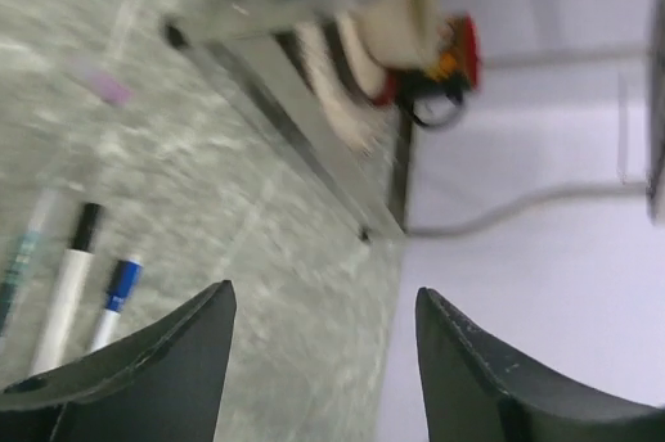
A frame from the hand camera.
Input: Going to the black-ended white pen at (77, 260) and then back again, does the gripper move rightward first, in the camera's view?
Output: No.
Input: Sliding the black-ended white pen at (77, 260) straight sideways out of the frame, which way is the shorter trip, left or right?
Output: Left.
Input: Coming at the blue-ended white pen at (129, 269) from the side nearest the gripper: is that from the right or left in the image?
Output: Right.
